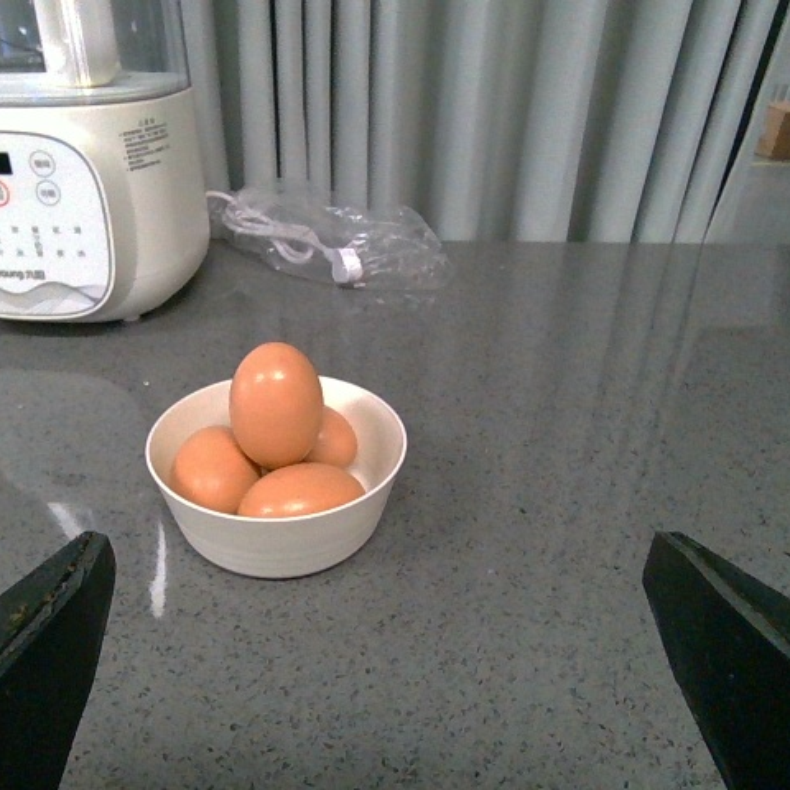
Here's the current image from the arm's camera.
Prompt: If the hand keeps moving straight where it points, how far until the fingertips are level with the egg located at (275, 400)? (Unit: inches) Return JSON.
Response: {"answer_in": 7}

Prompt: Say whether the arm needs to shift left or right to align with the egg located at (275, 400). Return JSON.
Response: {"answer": "left"}

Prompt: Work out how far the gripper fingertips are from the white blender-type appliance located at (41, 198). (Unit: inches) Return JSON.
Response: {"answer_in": 17}

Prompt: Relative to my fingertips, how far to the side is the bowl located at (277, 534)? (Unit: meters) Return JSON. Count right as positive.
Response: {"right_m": -0.02}

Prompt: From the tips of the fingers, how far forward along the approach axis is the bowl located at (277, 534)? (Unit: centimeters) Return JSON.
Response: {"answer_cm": 13}

